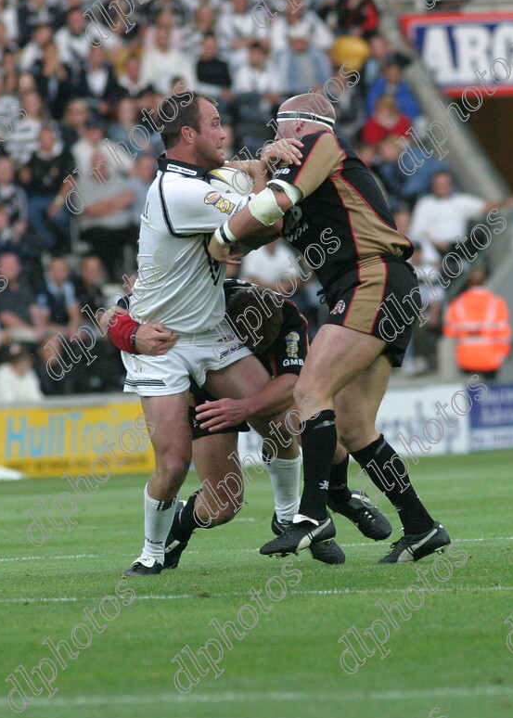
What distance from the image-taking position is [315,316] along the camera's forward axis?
63.1ft

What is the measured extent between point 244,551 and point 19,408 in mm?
8789

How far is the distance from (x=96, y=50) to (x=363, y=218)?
1327 centimetres

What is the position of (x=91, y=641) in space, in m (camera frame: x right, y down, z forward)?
(-0.67, 1.15, 5.60)

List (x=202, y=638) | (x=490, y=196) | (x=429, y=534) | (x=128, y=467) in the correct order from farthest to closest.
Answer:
(x=490, y=196), (x=128, y=467), (x=429, y=534), (x=202, y=638)

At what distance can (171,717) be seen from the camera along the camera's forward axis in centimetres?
438

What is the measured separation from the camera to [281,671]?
493 centimetres

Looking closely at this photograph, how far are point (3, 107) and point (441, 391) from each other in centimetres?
728

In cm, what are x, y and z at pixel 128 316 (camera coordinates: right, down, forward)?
(-73, -24, 784)

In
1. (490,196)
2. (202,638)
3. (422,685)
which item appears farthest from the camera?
(490,196)

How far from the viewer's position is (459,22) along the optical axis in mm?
22407

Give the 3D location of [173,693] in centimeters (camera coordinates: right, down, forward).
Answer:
(-28, 114, 471)

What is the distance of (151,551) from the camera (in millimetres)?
7779

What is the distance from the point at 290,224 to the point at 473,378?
487 inches

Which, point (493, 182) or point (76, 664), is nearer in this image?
point (76, 664)

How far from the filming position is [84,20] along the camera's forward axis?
790 inches

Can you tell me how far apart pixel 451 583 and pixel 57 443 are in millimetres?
11439

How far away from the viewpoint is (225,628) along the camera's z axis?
18.9ft

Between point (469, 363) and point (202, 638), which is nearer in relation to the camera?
point (202, 638)

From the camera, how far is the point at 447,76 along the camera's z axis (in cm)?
2258

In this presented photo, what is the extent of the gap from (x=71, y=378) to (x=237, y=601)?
452 inches

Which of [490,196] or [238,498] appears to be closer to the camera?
[238,498]

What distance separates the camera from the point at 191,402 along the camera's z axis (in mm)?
7853
